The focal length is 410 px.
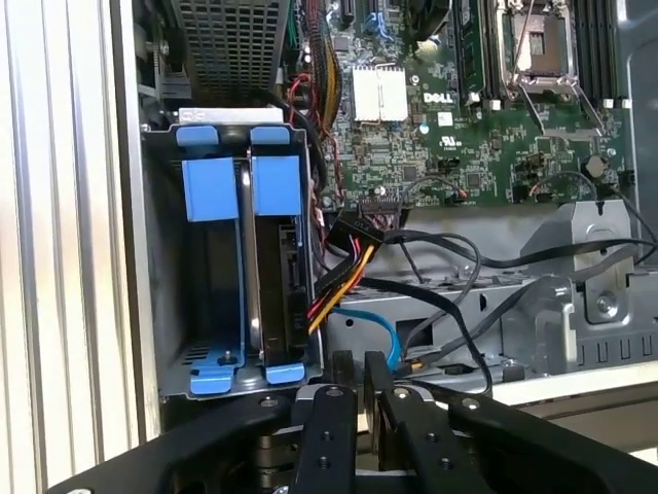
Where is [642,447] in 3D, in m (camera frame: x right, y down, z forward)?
(0.158, 0.099, 0.203)

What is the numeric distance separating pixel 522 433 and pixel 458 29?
13.71 inches

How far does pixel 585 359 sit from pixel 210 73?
1.018ft

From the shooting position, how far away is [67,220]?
31.1 centimetres

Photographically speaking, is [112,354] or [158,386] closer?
[158,386]

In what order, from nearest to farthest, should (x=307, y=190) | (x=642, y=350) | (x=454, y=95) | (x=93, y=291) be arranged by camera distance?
1. (x=307, y=190)
2. (x=642, y=350)
3. (x=93, y=291)
4. (x=454, y=95)

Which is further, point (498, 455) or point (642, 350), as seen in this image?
point (642, 350)

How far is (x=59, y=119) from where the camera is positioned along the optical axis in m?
0.309

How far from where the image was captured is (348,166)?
327mm

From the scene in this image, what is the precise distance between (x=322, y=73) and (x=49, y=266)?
0.250 m

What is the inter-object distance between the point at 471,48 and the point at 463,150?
0.081 metres

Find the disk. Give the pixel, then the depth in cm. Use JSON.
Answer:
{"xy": [275, 279], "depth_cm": 18.4}

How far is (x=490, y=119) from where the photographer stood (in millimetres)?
354

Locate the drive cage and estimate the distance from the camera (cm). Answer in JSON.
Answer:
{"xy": [165, 257], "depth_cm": 20.1}

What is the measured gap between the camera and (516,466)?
9.3 cm

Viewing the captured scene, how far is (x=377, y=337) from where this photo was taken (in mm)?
245

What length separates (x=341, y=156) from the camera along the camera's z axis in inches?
12.86

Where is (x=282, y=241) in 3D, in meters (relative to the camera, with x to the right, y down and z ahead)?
(-0.021, -0.005, 0.184)

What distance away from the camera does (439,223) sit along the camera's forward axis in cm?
35.5
